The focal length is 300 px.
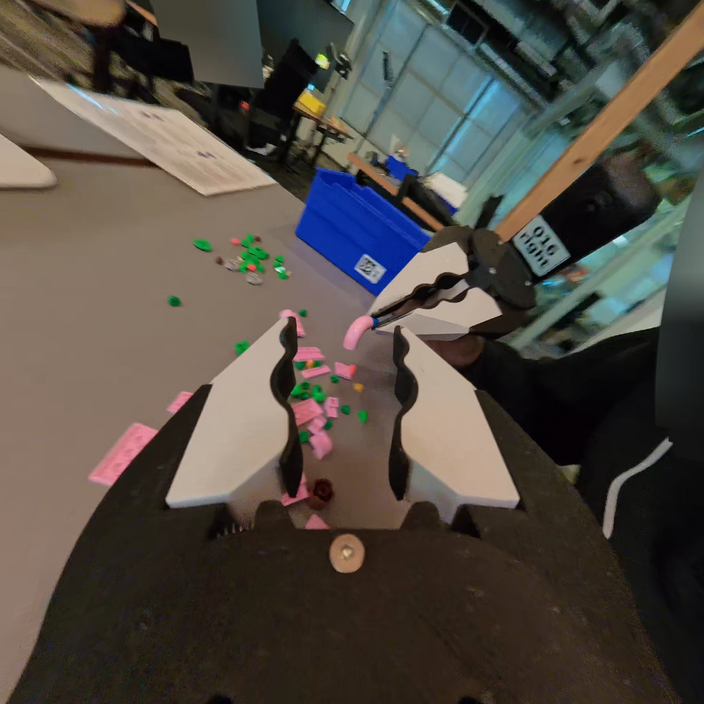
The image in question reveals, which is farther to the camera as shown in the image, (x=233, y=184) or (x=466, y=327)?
(x=233, y=184)

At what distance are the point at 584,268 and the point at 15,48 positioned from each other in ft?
20.57

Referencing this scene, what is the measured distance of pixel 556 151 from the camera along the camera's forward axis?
15.907 ft

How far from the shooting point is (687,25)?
5.883ft

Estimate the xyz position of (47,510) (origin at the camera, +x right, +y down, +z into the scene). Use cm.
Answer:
(-12.4, 6.5, 12.0)

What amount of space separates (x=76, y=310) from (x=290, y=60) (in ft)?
7.02

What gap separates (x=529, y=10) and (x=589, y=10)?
3.552 ft

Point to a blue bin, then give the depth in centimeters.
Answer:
(354, 232), 44.8 centimeters

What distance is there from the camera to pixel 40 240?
0.21 meters

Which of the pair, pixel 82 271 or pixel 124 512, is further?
pixel 82 271

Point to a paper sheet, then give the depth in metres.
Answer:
(164, 148), 0.422 metres

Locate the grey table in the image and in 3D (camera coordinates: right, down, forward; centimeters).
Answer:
(95, 304), at (-17.0, -3.1, 19.6)

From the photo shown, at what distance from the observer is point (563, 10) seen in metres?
3.10

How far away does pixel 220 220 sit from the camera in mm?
374

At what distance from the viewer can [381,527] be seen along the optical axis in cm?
20.2

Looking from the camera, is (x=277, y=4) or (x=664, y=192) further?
(x=277, y=4)

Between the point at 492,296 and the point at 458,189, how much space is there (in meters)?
2.63

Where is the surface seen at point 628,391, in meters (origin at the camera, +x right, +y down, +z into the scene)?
(0.278, 0.040, 0.297)

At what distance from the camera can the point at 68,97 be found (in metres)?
0.37

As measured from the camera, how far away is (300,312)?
32.5cm
